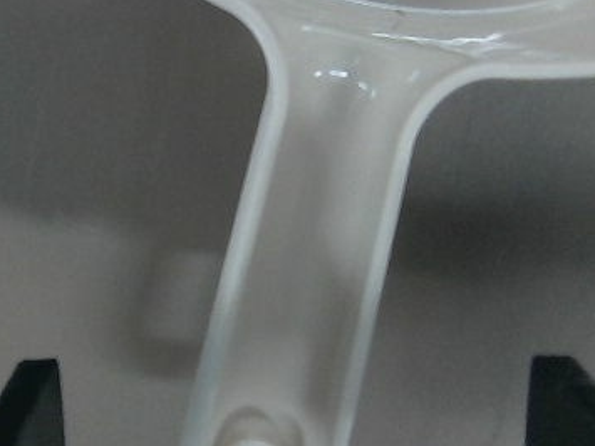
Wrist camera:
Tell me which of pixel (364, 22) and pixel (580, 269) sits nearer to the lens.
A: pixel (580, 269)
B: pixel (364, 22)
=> B: pixel (364, 22)
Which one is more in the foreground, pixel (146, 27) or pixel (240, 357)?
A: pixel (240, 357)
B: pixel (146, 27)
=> A: pixel (240, 357)
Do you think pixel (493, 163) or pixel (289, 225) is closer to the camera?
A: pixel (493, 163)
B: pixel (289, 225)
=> B: pixel (289, 225)
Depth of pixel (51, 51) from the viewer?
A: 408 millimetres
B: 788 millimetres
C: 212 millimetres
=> C: 212 millimetres
